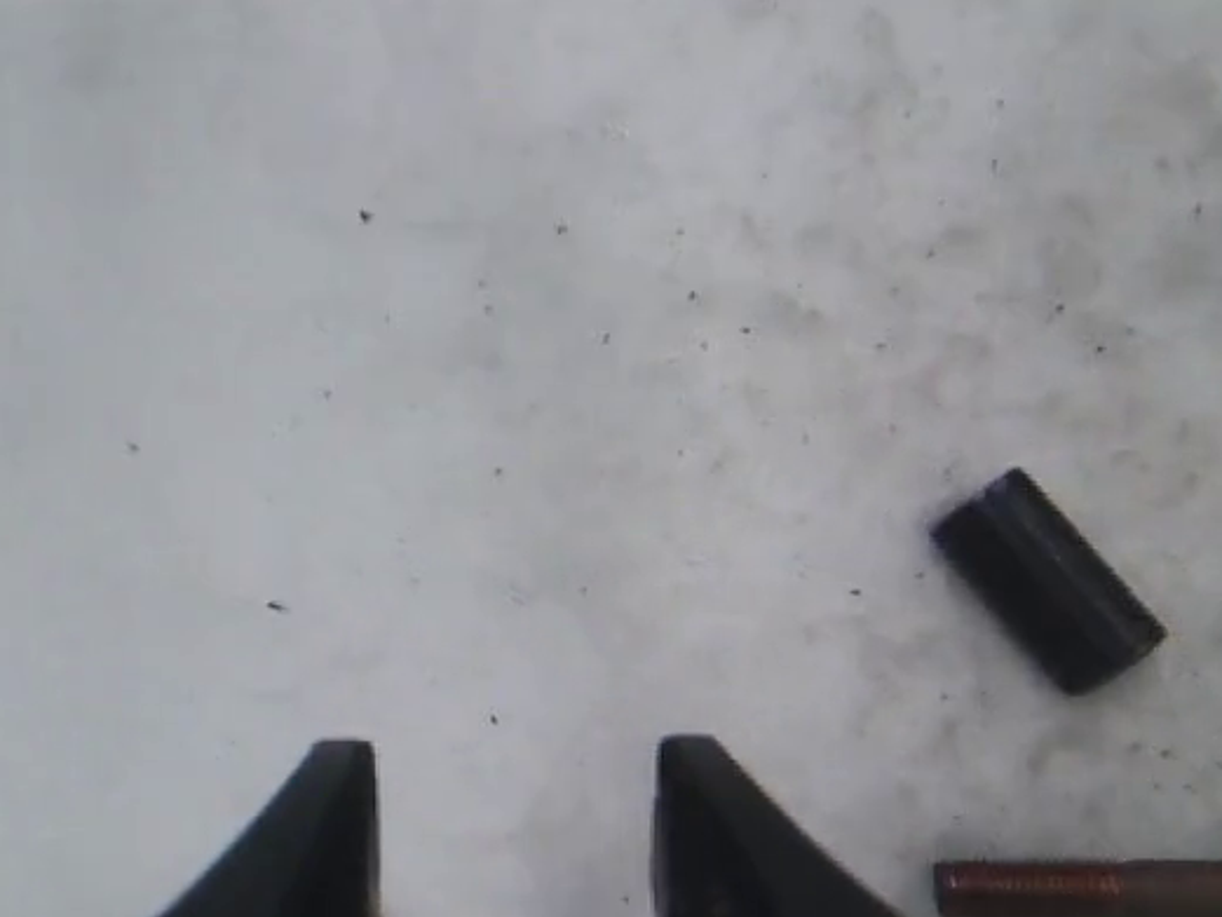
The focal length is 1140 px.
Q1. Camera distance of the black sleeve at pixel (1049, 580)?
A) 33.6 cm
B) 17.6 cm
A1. B

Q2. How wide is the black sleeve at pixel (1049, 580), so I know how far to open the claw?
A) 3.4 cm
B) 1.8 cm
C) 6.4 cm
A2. B

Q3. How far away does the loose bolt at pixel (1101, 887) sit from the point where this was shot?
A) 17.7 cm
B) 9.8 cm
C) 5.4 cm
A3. A

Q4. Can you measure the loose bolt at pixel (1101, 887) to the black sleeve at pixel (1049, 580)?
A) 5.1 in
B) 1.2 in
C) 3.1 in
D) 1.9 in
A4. D

